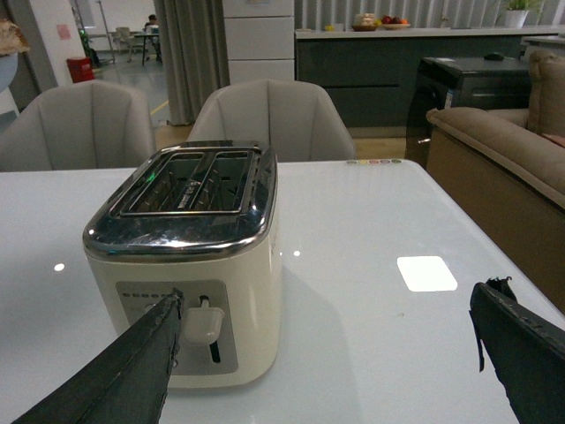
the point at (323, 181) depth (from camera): 77.9cm.
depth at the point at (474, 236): 58.9cm.
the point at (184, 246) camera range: 25.0cm.
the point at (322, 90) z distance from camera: 103.6cm.
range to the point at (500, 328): 8.6cm.
